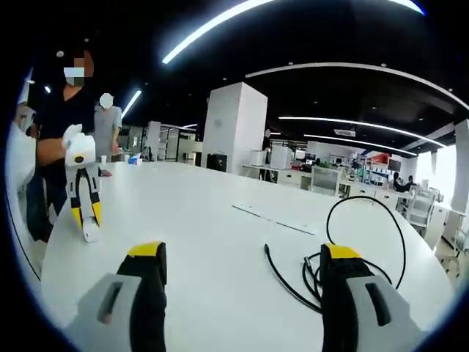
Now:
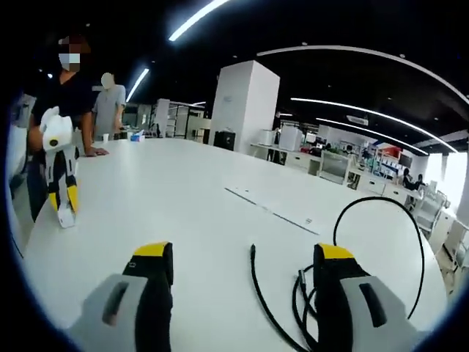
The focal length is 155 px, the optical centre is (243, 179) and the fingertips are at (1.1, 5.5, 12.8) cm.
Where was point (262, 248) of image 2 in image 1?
[273, 246]
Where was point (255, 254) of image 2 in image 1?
[269, 250]
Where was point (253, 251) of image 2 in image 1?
[267, 249]
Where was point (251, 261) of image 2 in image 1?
[267, 255]
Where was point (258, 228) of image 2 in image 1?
[266, 233]
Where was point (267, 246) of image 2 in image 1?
[276, 245]
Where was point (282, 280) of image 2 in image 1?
[293, 265]
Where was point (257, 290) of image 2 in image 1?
[275, 272]
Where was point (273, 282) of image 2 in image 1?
[287, 266]
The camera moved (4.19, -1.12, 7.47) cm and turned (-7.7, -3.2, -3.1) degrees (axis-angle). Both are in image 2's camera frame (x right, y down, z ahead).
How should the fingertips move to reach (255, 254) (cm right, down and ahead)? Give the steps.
In image 1: (269, 250)
Lens distortion: small
Corrected for the turn = (269, 250) rotated by (7.7, 3.2, 3.1) degrees = (273, 228)
Disparity in y = 228 - 254 = -26 px
Pixels from centre = 228 - 179 = 49 px
Depth = (focal length * move down - pixels from centre * move ahead) / disparity = (155 * (-1.12) - 49 * 7.47) / (-26) = (-173.6 - 366.03) / (-26) = -539.63 / (-26) = 20.8 cm
Right of the camera ≈ 1.8 cm
Down from the camera ≈ 10.9 cm
Offset = (right, down, depth) - fingertips = (1.8, 10.9, 20.8) - (1.1, 5.5, 12.8) = (0.7, 5.4, 8.0) cm
Is that point where the fingertips would close? no
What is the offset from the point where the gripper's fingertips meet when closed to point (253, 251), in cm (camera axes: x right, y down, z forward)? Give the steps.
In image 1: (267, 249)
Lens distortion: small
Corrected for the turn = (267, 249) rotated by (7.7, 3.2, 3.1) degrees = (271, 227)
Disparity in y = 227 - 251 = -24 px
Pixels from centre = 227 - 179 = 48 px
Depth = (focal length * move down - pixels from centre * move ahead) / disparity = (155 * (-1.12) - 48 * 7.47) / (-24) = (-173.6 - 358.56) / (-24) = -532.16 / (-24) = 22.2 cm
Right of the camera ≈ 1.7 cm
Down from the camera ≈ 11.3 cm
Offset = (right, down, depth) - fingertips = (1.7, 11.3, 22.2) - (1.1, 5.5, 12.8) = (0.6, 5.8, 9.4) cm
Is that point where the fingertips would close? no
